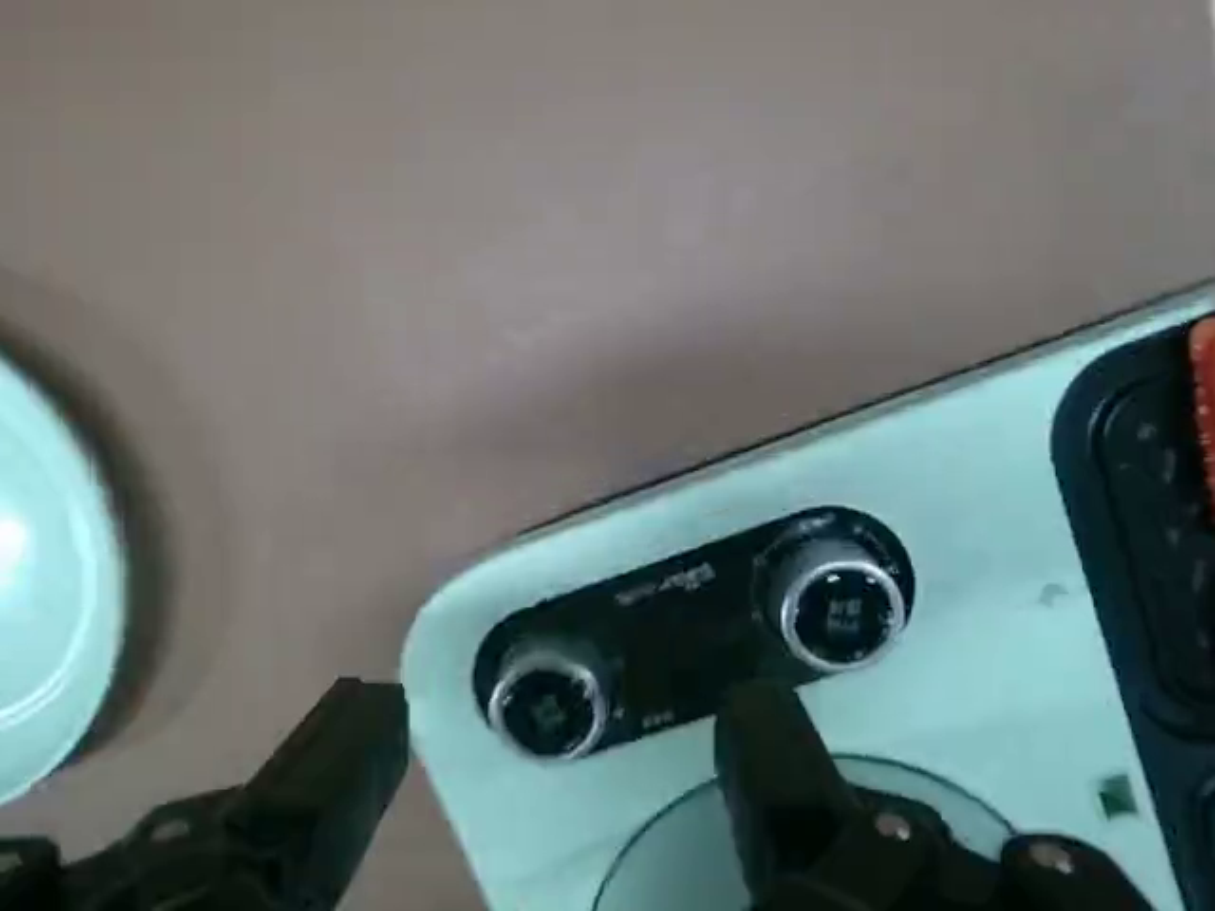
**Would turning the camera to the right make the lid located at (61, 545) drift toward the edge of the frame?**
yes

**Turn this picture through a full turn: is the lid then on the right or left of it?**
left

